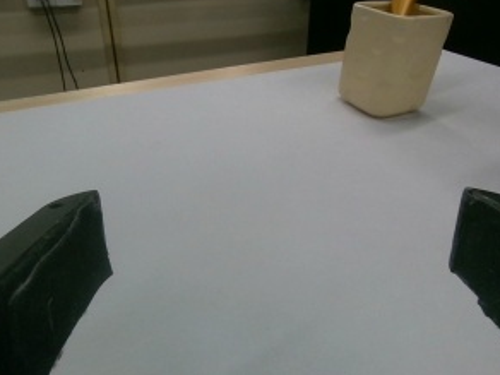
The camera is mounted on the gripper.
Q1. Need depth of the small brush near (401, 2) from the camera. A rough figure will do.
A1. 38 centimetres

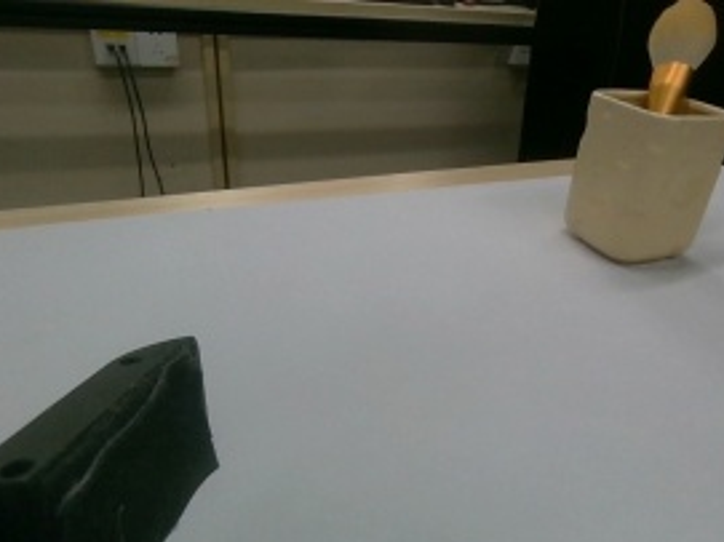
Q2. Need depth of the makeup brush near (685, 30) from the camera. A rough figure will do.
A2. 39 centimetres

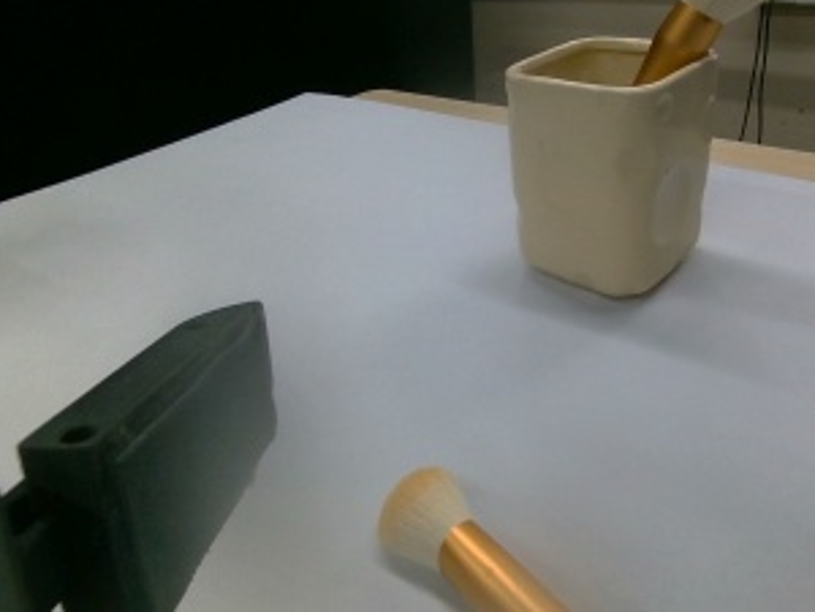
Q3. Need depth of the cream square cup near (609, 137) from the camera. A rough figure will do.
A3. 25 centimetres

